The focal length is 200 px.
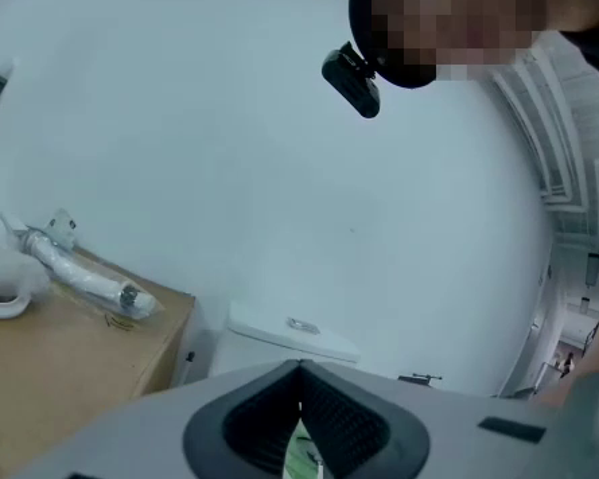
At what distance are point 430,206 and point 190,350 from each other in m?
1.078

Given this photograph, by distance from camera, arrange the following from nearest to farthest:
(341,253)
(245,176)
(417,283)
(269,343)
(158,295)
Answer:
(269,343) < (158,295) < (245,176) < (341,253) < (417,283)

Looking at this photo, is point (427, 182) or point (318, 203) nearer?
point (318, 203)

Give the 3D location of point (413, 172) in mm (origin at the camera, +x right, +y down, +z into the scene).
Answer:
(474, -285, 777)

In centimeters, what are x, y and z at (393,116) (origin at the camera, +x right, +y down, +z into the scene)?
(38.9, -51.9, 75.0)

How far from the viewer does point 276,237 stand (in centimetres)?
61.6

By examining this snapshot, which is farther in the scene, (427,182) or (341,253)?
(427,182)

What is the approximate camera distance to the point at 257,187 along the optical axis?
0.600 metres

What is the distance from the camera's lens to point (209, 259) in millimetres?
558

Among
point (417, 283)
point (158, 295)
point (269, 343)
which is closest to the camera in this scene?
point (269, 343)

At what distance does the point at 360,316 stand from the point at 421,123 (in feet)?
2.942

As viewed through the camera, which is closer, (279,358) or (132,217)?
(279,358)

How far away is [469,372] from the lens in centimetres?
102.0

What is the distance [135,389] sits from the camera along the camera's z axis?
17.4 cm

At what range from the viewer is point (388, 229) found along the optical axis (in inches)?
29.01

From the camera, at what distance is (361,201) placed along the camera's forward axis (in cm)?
70.2

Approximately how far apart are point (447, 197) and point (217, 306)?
107.1cm

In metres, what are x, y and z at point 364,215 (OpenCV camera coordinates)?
(0.229, -0.086, 0.705)

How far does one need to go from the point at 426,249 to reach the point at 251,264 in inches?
28.54

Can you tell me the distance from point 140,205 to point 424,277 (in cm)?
109.0

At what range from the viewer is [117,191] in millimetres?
476

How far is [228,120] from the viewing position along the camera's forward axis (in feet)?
1.873

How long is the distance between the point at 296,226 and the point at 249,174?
21.5 centimetres
